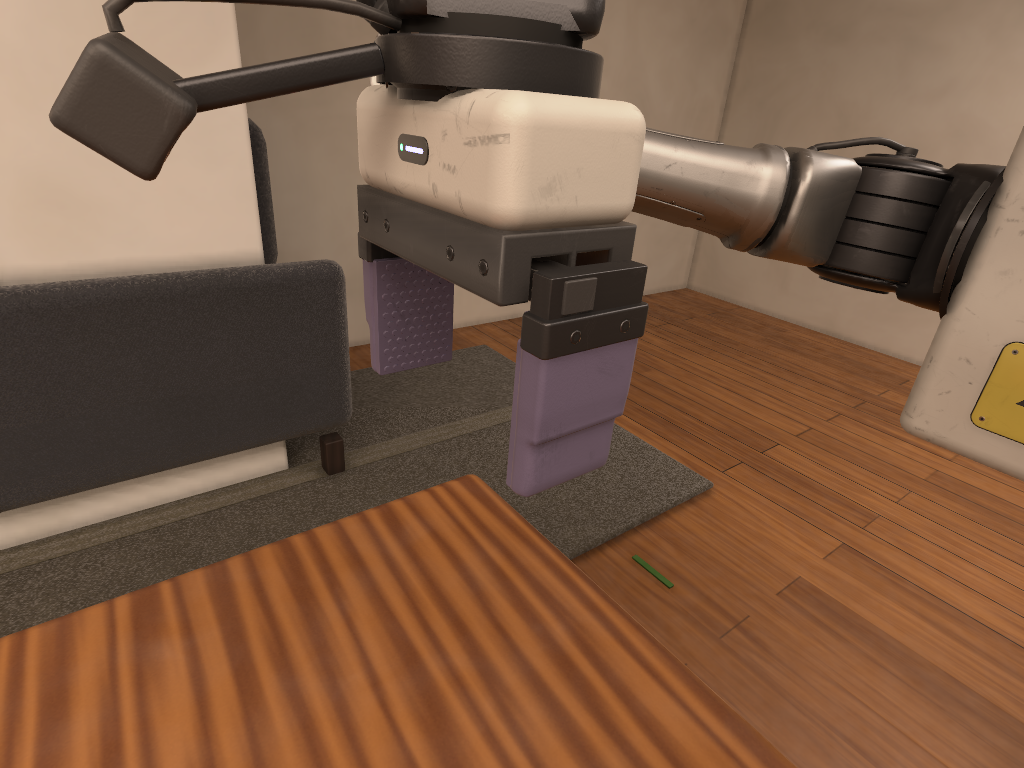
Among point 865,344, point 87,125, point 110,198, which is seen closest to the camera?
point 87,125

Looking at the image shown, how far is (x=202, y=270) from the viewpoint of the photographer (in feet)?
4.68

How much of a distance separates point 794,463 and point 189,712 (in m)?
2.23

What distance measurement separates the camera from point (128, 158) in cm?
14.0

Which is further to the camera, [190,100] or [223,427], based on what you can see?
[223,427]

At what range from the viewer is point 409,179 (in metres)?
0.18

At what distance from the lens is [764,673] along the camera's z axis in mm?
1326

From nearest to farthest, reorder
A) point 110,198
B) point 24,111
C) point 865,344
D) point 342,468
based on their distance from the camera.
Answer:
1. point 24,111
2. point 110,198
3. point 342,468
4. point 865,344

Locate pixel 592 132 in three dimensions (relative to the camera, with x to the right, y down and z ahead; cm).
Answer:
(2.1, -6.7, 15.1)

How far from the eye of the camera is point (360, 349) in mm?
2856

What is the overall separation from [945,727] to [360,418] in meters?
1.90

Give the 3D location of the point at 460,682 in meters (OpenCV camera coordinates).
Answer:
(-0.036, 0.207, 0.394)

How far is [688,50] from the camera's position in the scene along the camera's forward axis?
11.329 feet

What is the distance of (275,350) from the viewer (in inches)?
61.96

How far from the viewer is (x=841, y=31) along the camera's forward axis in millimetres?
3206

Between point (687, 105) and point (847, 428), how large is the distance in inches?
91.19

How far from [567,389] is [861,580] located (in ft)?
6.08

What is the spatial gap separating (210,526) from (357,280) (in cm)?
147.9

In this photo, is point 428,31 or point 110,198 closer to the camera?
point 428,31

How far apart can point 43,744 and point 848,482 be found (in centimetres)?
232.0

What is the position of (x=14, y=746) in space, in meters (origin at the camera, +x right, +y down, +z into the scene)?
(-0.294, 0.214, 0.335)

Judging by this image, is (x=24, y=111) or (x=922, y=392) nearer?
(x=922, y=392)

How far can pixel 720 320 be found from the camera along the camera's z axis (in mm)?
3721
